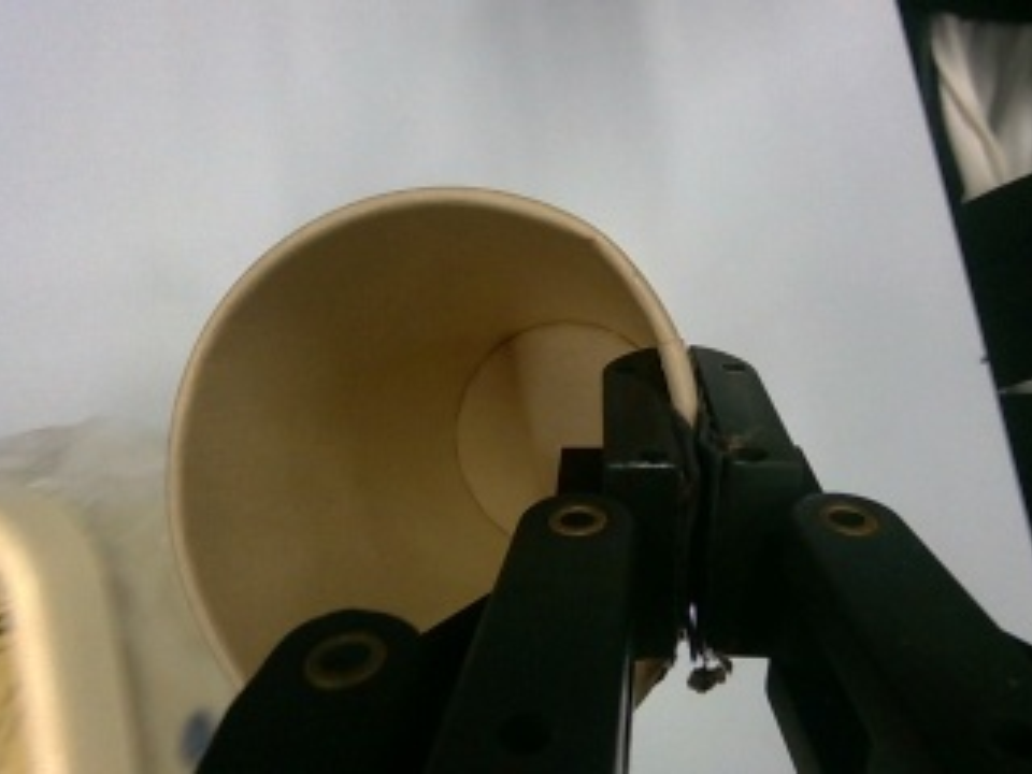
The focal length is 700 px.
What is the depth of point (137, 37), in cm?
32.1
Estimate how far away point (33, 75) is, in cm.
32.5
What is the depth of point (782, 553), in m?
0.079
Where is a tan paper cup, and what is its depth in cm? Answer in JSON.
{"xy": [391, 395], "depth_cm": 15.8}
